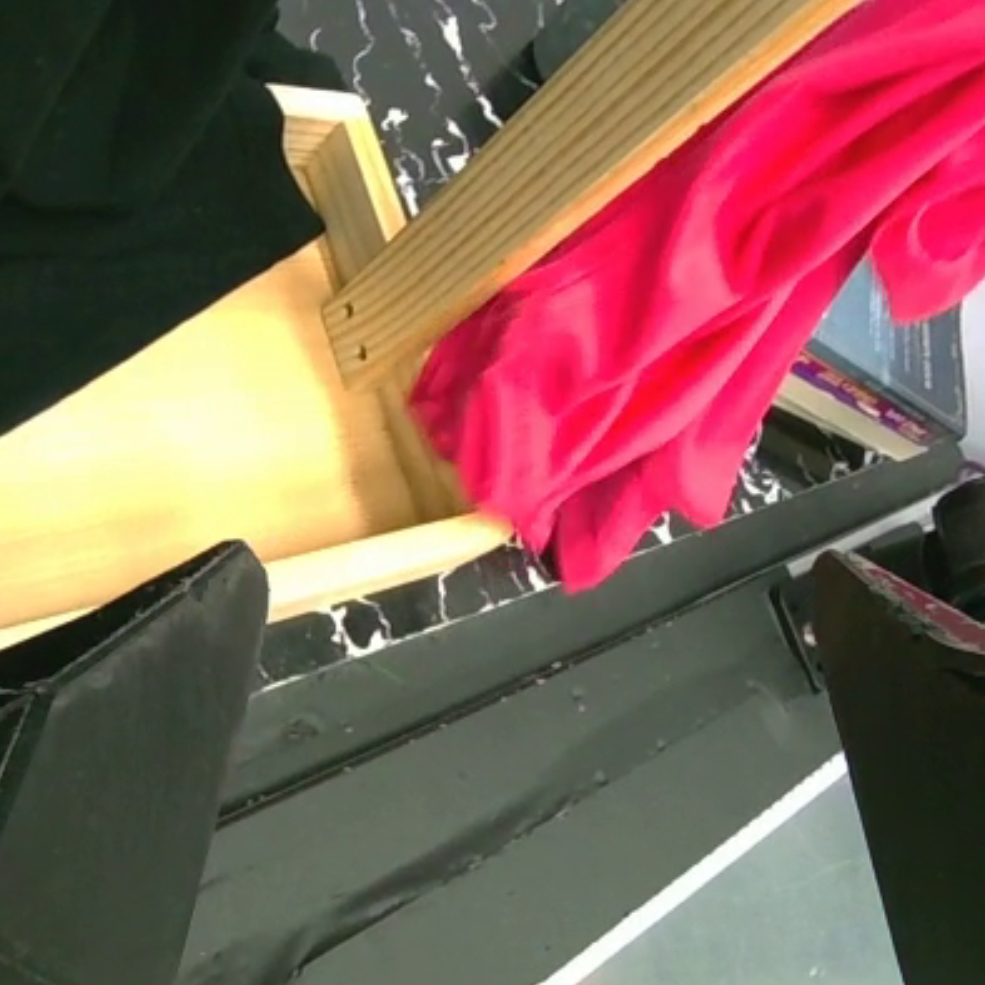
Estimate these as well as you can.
**In this image, how far are the gripper's fingertips from the red cloth located at (x=597, y=397)?
[A] 44.2 cm
[B] 24.4 cm**
[B] 24.4 cm

